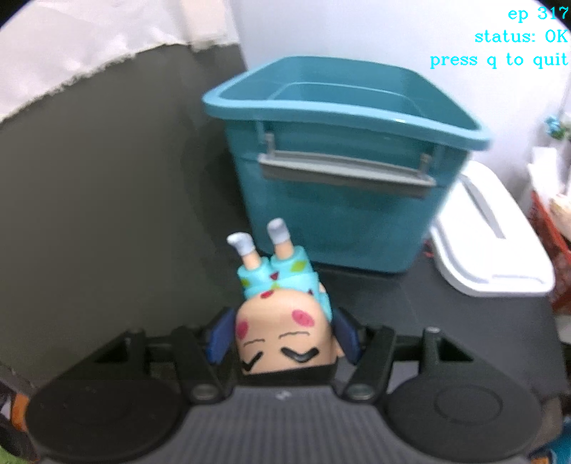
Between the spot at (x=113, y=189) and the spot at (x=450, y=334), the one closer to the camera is the spot at (x=113, y=189).
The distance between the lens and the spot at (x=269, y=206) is 20.1 cm.
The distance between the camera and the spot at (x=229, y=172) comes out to 24.6 cm.
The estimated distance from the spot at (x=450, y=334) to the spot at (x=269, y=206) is 19.0 cm.
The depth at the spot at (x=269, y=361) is 12.2 cm.
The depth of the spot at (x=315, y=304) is 13.5 cm.
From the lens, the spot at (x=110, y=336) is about 10.6 cm away.
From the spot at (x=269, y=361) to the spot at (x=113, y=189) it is 11.8 cm.
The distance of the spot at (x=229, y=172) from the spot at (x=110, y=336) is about 18.7 cm.
